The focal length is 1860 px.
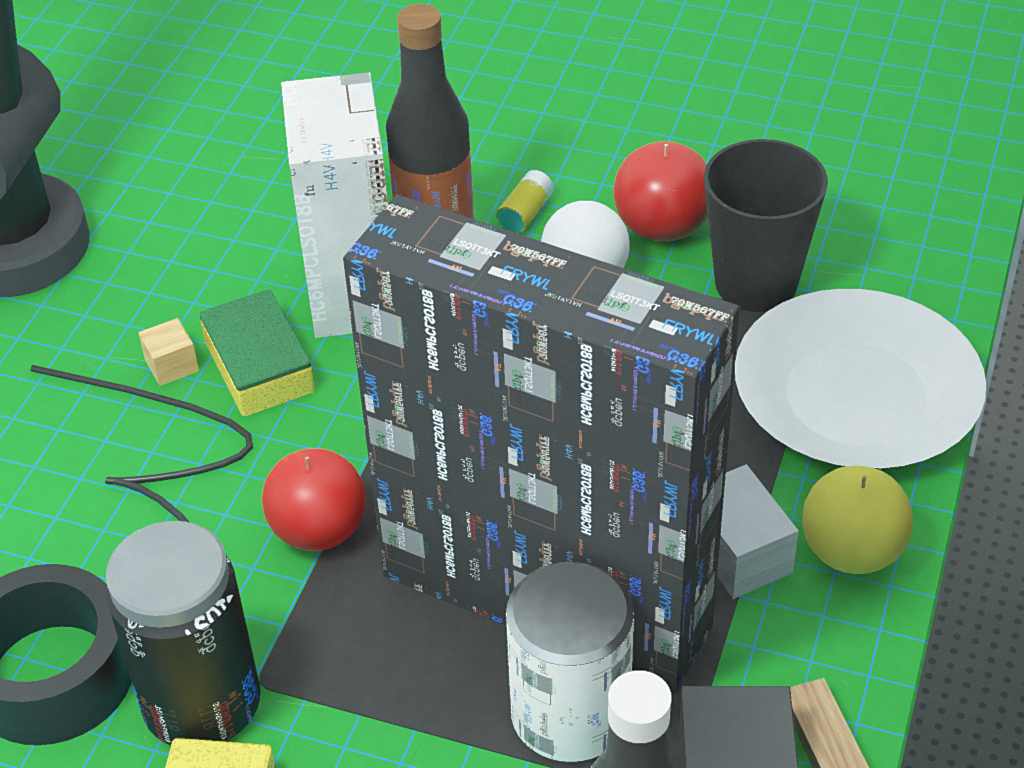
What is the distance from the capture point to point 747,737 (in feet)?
3.558

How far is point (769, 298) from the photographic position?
138.5 cm

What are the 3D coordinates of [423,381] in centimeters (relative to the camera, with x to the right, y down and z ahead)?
(-5.1, -0.1, 106.8)

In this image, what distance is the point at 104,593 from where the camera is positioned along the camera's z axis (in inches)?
46.20

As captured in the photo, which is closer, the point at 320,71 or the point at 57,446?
the point at 57,446

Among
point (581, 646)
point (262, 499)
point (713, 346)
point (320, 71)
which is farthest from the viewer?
point (320, 71)

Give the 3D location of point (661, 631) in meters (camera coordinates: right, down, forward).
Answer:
(0.090, 0.150, 1.124)

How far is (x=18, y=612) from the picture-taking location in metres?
1.193

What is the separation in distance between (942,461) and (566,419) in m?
0.378

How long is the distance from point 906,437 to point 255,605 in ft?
1.521

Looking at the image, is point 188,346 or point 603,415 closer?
point 603,415

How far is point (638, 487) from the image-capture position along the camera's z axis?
3.410 feet

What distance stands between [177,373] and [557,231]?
299 millimetres

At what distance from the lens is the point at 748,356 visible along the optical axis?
1337 millimetres

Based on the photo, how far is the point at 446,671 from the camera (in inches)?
46.51

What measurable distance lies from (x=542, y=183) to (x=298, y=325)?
0.229 meters

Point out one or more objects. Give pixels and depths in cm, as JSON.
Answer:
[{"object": "box", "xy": [333, 183], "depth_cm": 128.8}]

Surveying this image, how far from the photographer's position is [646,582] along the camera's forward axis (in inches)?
43.20
